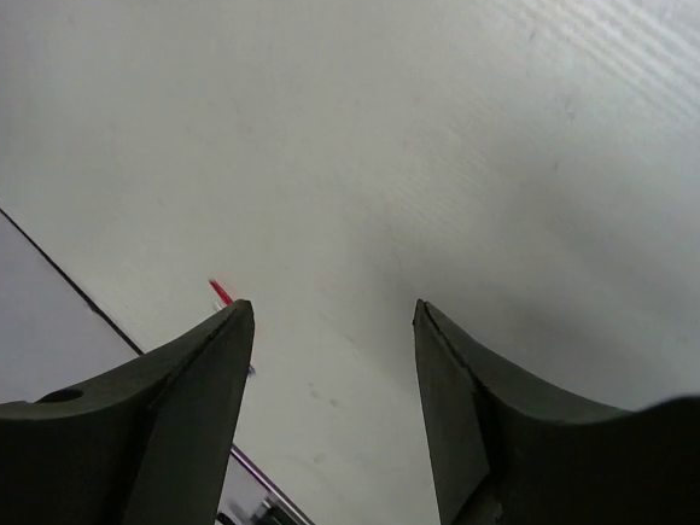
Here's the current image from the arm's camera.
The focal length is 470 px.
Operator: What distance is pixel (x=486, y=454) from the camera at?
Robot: 7.1 centimetres.
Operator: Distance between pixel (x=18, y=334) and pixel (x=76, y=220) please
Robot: 18.2 centimetres.
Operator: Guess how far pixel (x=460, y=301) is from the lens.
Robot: 26.5 centimetres.
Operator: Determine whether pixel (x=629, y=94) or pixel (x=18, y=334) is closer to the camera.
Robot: Pixel (x=629, y=94).
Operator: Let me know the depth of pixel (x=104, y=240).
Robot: 38.8 centimetres.
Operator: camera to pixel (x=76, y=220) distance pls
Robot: 39.6 centimetres.
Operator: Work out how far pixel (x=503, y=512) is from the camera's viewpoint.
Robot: 6.9 centimetres.
